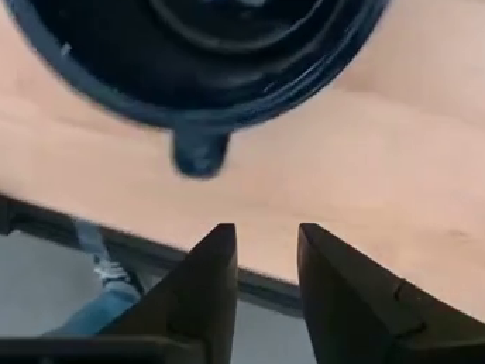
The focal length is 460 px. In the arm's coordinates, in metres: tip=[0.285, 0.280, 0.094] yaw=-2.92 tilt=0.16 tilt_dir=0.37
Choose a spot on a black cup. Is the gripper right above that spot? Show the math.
Black cup: at (198, 10)
Where the gripper would land: (293, 114)
Error right in the image ≈ -0.039 m
Error up in the image ≈ 0.047 m
Image right, in the arm's axes = (cos(yaw), sin(yaw)) = (cos(-2.92), sin(-2.92)) = (-0.976, -0.220)
Image up, in the arm's axes = (-sin(yaw), cos(yaw)) = (0.220, -0.976)
Move = error right × image right + error up × image up = -0.039 × (-0.976, -0.220) + 0.047 × (0.220, -0.976) = (0.048, -0.037) m
New position = tip + move = (0.285, 0.280) + (0.048, -0.037) = (0.333, 0.243) m
Distance to move = √(0.048² + (-0.037)²) = 0.061 m
Lined up (within 0.02 m)? 0.061 ≥ 0.02, so no
